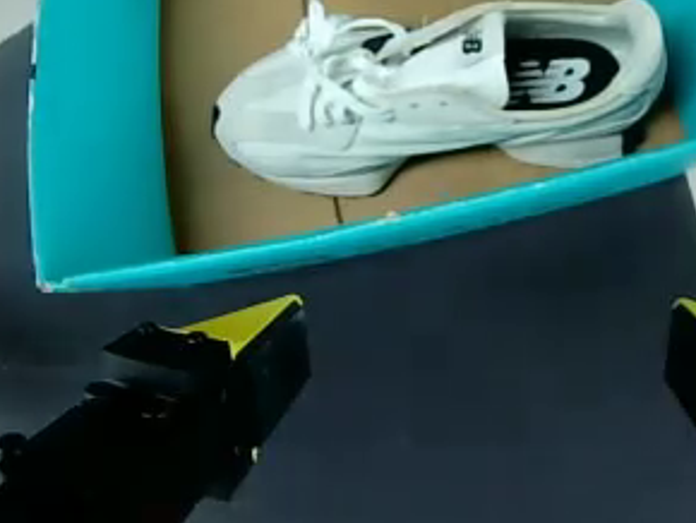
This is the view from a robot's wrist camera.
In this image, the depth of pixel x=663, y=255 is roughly 30.4 cm.
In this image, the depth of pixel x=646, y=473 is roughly 31.1 cm.
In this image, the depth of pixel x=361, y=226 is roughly 19.7 cm.
